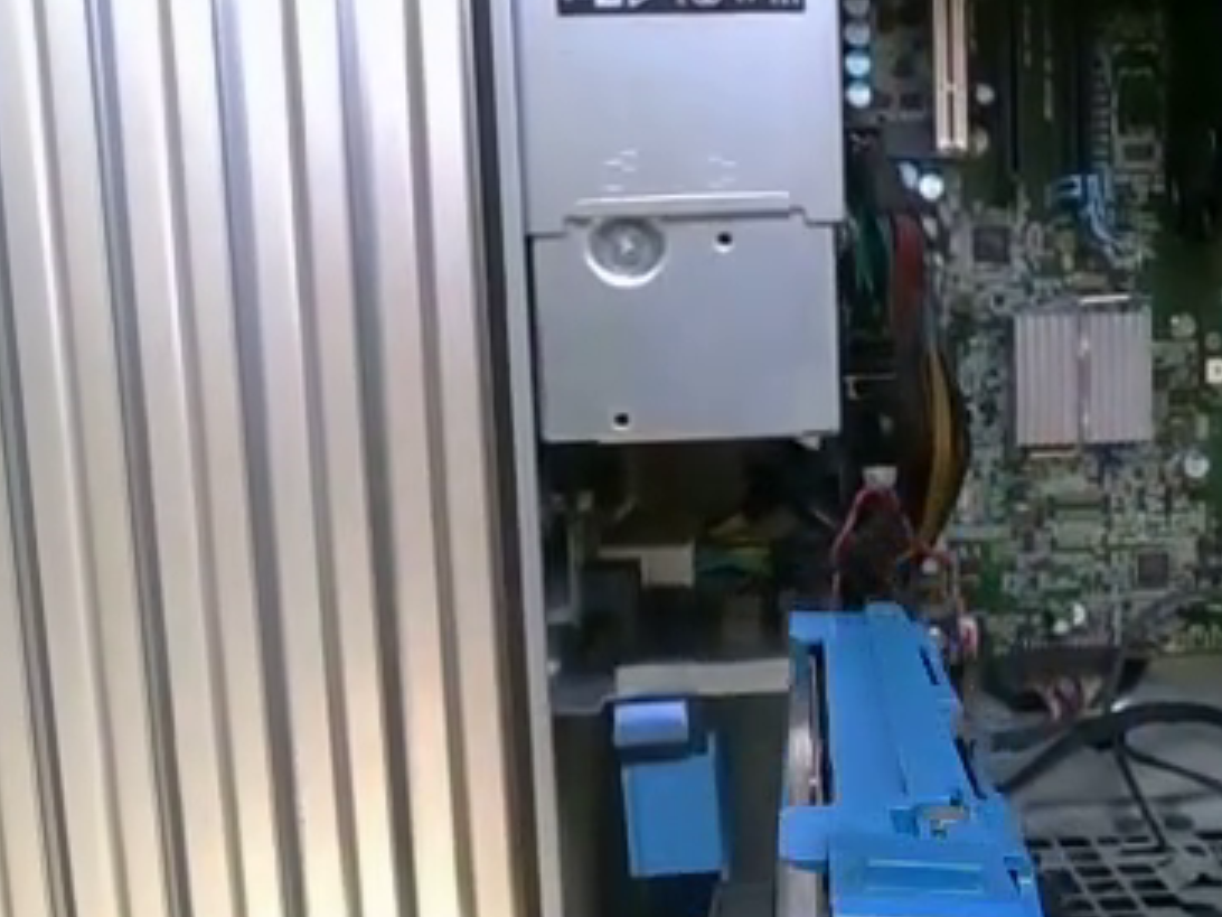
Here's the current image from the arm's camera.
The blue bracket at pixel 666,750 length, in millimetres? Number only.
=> 40
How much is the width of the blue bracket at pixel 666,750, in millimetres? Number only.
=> 21
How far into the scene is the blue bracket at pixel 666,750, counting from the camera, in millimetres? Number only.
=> 292
